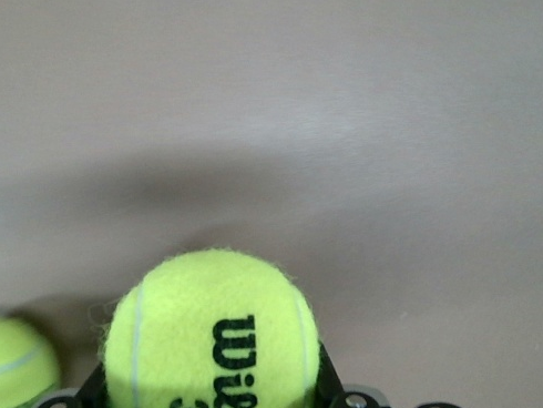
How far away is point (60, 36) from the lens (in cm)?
21.1

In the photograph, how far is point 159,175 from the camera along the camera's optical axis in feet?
0.722

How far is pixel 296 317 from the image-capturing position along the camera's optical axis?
12.5 centimetres

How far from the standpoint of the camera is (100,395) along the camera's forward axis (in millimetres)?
121

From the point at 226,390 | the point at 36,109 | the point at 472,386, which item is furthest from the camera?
the point at 472,386

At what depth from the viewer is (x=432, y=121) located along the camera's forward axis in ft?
0.737

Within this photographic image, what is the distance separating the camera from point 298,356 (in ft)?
0.400

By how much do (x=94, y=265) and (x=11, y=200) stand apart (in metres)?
0.056

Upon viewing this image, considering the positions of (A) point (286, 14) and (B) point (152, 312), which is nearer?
(B) point (152, 312)

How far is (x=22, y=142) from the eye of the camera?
0.215 metres

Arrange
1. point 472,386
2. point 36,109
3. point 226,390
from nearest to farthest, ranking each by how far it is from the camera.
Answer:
point 226,390, point 36,109, point 472,386

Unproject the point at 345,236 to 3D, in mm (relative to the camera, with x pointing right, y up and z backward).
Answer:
(38, -17, -228)

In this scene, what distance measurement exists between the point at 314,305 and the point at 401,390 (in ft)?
0.223

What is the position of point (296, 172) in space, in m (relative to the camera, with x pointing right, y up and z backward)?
(0.013, 0.016, -0.223)

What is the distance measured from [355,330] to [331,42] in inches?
5.94

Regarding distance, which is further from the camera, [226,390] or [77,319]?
[77,319]

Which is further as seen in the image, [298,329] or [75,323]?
[75,323]

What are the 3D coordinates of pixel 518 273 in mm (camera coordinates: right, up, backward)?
(130, -37, -234)

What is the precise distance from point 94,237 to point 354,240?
137 mm

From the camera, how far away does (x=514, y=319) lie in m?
0.236

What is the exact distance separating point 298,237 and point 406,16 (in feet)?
0.410

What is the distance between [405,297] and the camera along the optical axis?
23.2 centimetres

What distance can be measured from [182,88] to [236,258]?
11.8 cm
